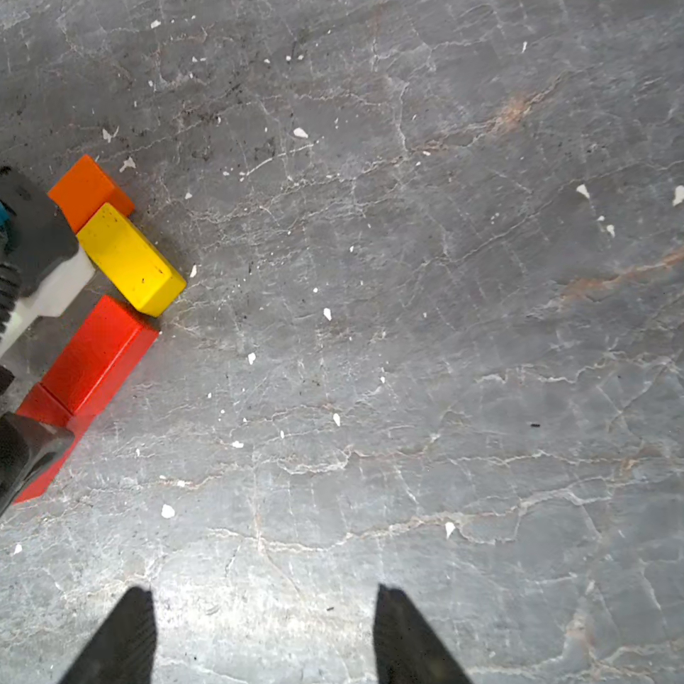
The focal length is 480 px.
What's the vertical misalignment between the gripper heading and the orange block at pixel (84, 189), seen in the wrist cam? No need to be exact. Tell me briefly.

The orange block at pixel (84, 189) is 36 mm up.

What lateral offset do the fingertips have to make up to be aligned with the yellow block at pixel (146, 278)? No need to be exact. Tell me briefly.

Estimate: 73 mm to the left.

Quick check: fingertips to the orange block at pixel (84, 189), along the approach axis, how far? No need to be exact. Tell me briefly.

Something like 219 mm.

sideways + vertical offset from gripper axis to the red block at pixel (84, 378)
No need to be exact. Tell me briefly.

Shift 106 mm to the left and 49 mm down.

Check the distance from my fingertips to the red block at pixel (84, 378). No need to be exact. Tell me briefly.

201 mm away.

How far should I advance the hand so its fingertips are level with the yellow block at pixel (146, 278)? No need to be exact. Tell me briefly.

I'd say 188 mm.

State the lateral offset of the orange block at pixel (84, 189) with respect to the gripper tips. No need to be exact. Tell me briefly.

Best guess: 112 mm to the left.

